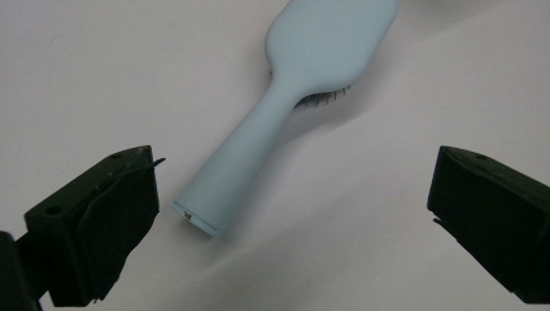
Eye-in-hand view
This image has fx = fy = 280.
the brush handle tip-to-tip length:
97 mm
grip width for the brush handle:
25 mm
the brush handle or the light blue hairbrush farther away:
The light blue hairbrush
